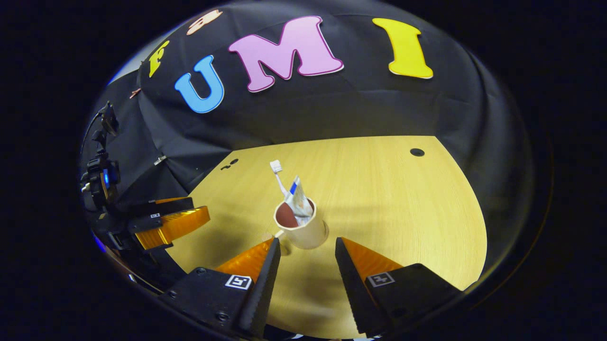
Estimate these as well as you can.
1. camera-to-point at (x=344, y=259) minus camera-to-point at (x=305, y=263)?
about -0.15m
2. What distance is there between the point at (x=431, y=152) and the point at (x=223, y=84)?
about 0.85m
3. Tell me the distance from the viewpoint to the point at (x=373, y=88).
about 0.40m
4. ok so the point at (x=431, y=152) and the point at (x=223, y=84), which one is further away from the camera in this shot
the point at (x=223, y=84)
